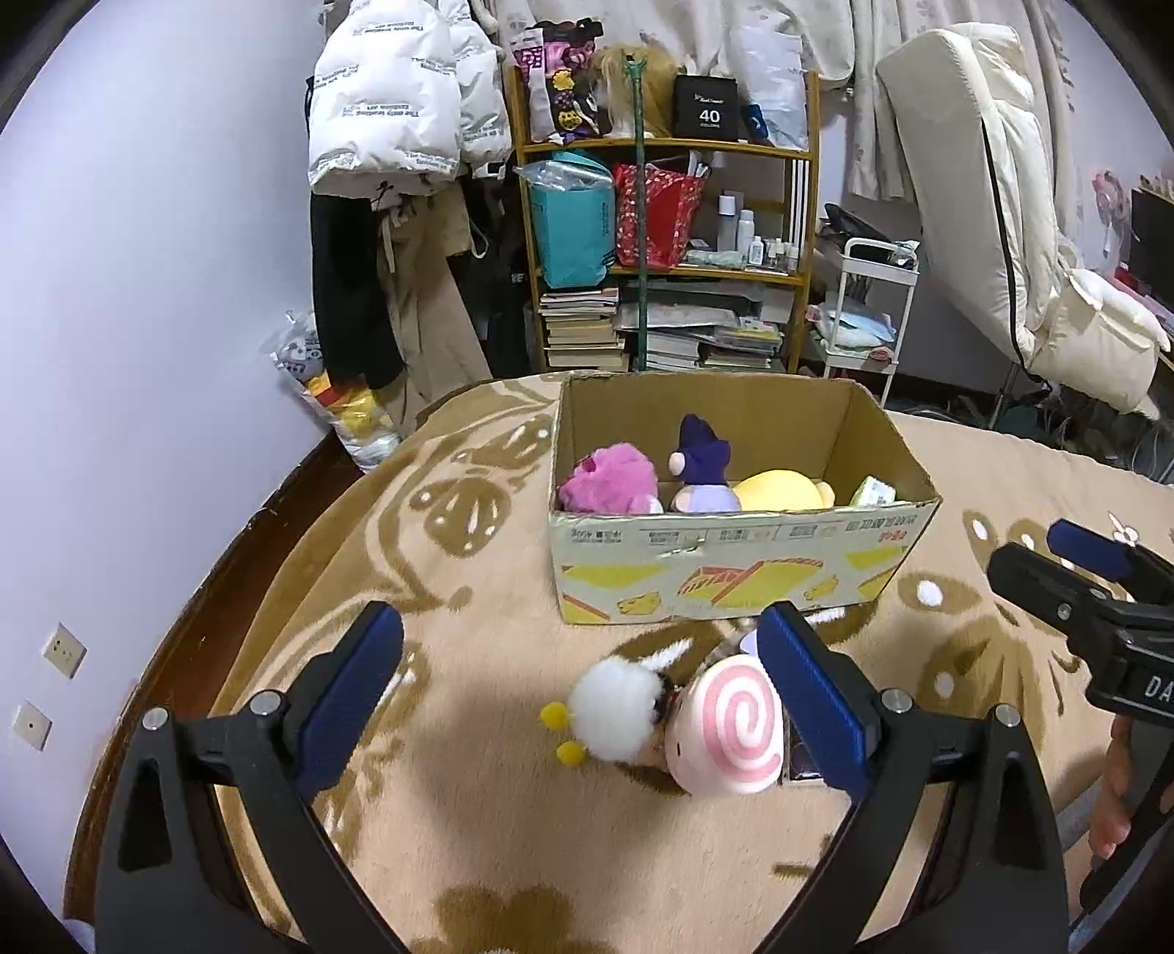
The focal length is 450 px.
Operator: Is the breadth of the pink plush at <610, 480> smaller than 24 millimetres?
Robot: no
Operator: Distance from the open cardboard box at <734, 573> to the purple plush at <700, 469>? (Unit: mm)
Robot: distance from the purple plush at <700, 469> to the open cardboard box at <734, 573> is roughly 69 millimetres
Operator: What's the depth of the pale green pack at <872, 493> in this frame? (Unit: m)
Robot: The camera is separated from the pale green pack at <872, 493> by 0.269 metres.
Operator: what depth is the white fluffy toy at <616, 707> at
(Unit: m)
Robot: The white fluffy toy at <616, 707> appears at a camera distance of 0.214 metres.
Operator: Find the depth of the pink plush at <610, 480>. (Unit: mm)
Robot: From the viewpoint of this photo, the pink plush at <610, 480> is 238 millimetres away.
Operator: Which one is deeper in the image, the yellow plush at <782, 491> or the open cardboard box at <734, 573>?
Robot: Looking at the open cardboard box at <734, 573> and the yellow plush at <782, 491>, the one further back is the yellow plush.
